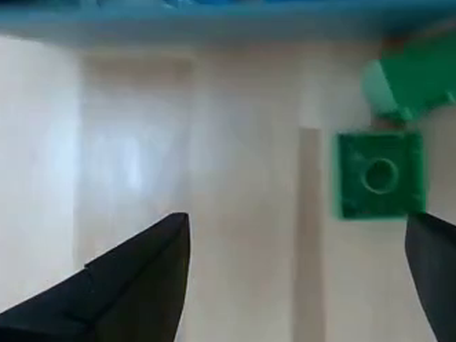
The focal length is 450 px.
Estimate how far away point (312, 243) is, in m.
0.185
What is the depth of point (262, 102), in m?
0.183
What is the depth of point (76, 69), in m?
0.182
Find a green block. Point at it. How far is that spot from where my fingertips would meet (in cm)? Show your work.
Where the fingertips would meet: at (294, 235), depth ≈ 11.0 cm
Green block: at (379, 157), depth ≈ 16.3 cm
Forward = object depth - fingertip depth = 16.3 - 11.0 = 5.3 cm
Right of the fingertips ≈ 3.6 cm
Down from the fingertips ≈ -1.9 cm
Straight-line distance = sqrt(forward^2 + right^2 + down^2) = sqrt(5.3^2 + 3.6^2 + (-1.9)^2) = 6.7 cm
